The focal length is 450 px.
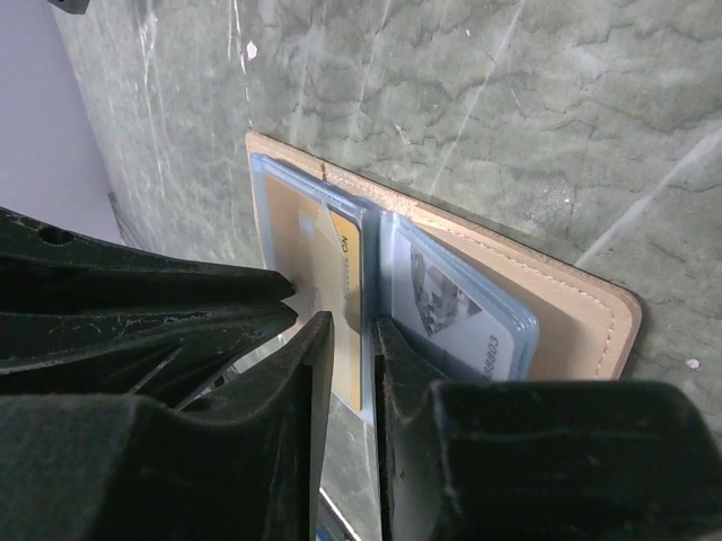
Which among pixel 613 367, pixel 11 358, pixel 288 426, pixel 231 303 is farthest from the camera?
pixel 231 303

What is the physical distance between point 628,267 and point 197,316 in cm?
12.9

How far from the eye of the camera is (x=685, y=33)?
6.3 cm

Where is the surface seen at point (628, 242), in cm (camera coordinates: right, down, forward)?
(4.6, -0.4, 7.9)

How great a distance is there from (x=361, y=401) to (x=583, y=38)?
138 mm

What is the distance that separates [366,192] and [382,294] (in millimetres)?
32

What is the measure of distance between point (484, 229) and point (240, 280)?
0.10 meters

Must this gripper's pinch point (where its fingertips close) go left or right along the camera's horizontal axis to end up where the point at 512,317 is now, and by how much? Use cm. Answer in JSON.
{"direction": "right", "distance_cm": 3.4}

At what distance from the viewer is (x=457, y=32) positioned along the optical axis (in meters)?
0.09

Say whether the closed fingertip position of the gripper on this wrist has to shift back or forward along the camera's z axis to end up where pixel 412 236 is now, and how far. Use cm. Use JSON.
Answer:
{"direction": "back", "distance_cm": 3.2}

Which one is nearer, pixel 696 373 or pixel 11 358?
pixel 696 373

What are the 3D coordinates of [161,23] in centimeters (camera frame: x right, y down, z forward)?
(-11.0, -13.0, 23.3)

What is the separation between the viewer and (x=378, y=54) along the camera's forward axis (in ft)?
0.37

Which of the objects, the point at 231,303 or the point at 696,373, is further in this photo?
the point at 231,303

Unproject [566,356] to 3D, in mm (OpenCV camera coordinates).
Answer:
(41, 19, 93)

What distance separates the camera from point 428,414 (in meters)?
0.04

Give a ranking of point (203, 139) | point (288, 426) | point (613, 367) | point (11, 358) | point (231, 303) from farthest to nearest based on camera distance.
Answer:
point (203, 139) → point (231, 303) → point (11, 358) → point (613, 367) → point (288, 426)

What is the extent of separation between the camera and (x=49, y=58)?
1.733 ft

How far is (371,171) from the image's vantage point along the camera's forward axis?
132 mm

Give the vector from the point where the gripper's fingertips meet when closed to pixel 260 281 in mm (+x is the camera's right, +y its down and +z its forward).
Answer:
(-38, -12, 19)

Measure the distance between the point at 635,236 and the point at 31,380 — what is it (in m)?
0.16

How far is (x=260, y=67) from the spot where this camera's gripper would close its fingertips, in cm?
10.0

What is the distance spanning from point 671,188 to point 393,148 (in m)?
0.07

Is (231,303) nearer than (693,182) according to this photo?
No

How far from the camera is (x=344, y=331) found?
157mm

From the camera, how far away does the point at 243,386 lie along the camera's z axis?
8.4cm

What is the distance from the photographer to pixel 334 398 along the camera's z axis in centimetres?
21.6
